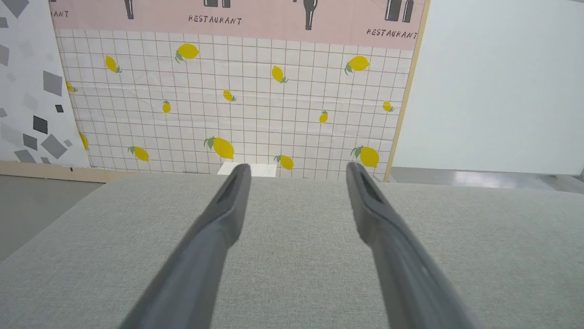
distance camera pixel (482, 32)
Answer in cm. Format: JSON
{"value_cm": 94.0}

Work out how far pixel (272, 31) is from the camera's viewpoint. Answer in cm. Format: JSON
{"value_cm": 78.5}

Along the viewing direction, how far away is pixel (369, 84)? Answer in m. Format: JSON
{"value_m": 0.869}

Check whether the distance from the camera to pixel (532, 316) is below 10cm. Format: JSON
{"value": false}

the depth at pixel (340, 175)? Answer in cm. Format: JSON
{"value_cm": 103.7}

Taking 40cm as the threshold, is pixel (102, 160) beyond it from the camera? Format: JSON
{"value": true}

